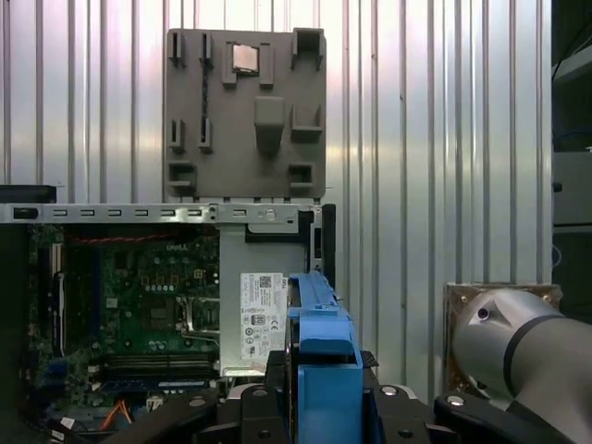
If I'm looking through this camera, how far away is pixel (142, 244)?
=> The distance between the lens and pixel (142, 244) is 18.0 in.
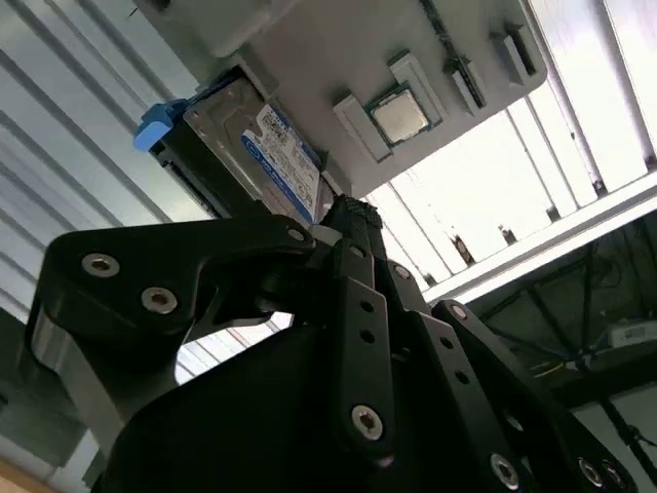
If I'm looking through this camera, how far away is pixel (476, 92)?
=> The distance between the lens and pixel (476, 92) is 10.5 in.
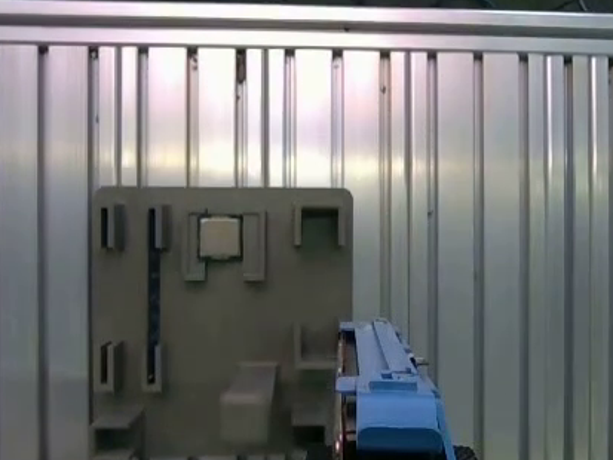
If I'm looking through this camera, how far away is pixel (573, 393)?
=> The distance between the lens and pixel (573, 393) is 19.2 in.
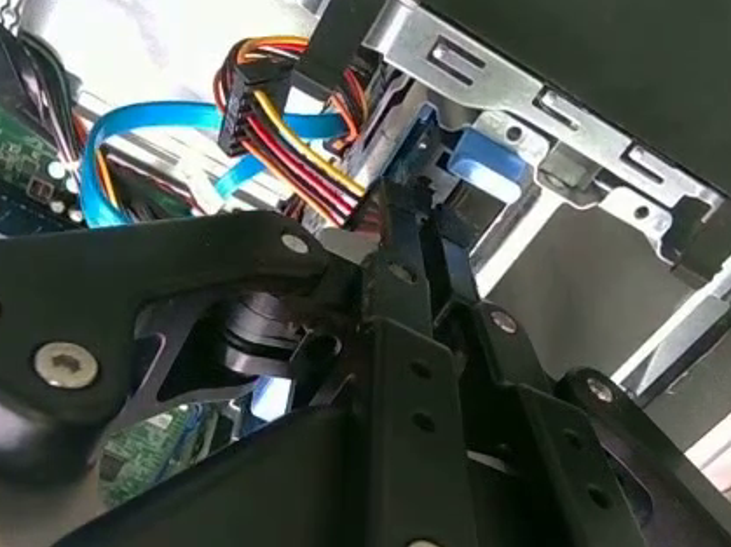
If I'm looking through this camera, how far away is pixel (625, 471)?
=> The distance between the lens and pixel (625, 471) is 4.4 in.
